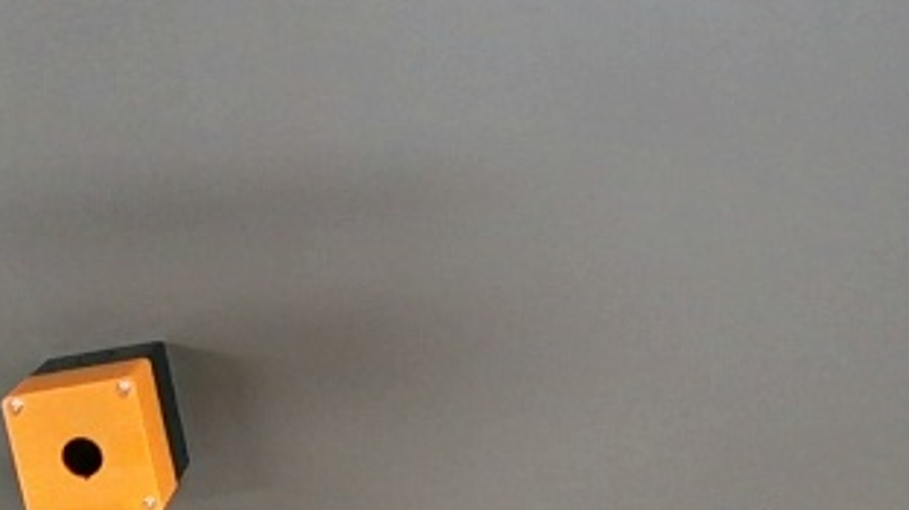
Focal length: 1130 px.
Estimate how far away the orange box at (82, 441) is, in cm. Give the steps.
Real span ~ 8.7 cm
Opposite edges: (12, 453), (179, 425)
Apparent span = sqrt((179 - 12)**2 + (453 - 425)**2) = 169 px
Distance = focal length * real span / apparent span = 1130 * 8.7 / 169 = 58.2 cm
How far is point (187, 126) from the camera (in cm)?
63.5
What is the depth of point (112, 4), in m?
0.63
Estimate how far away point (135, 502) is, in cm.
59.6
